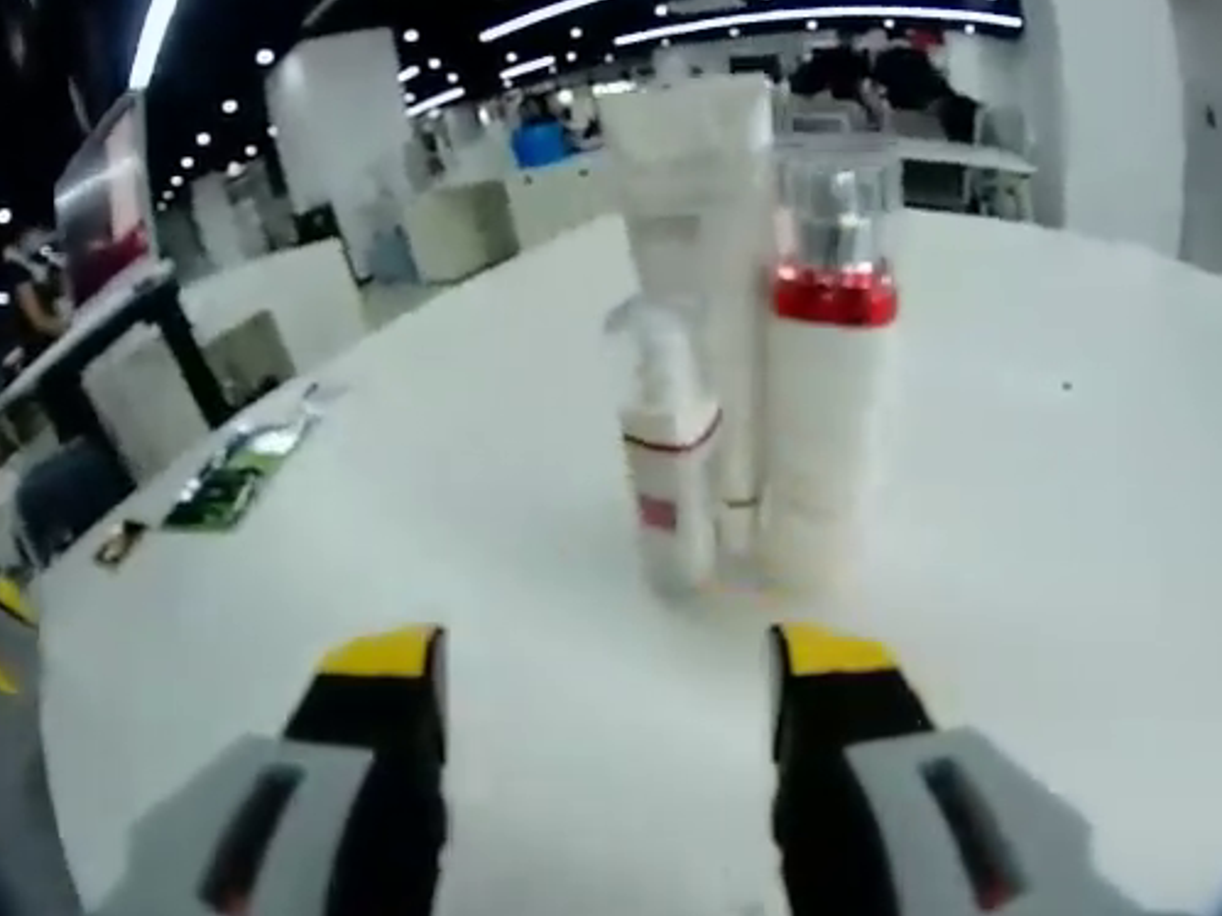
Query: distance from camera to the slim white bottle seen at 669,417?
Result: About 6.1 inches
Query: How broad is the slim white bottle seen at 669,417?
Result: About 1.1 inches
